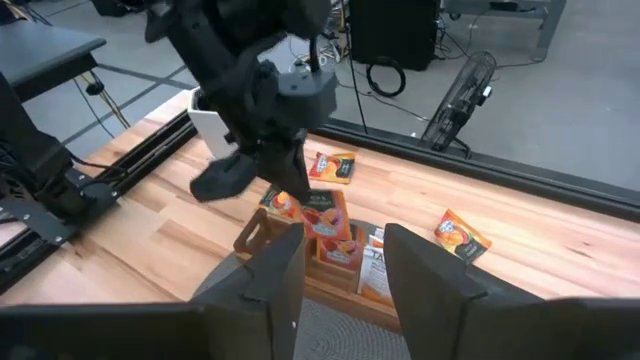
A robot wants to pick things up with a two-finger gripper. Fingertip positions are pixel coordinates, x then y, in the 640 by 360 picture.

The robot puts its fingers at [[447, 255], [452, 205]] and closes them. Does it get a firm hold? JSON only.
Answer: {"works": true}

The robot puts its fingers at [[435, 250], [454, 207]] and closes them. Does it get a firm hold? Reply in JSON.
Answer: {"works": true}

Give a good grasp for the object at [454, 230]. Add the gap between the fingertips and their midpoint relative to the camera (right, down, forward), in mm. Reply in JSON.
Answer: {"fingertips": [[437, 247], [465, 215]], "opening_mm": 74, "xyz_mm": [194, 71, 464]}

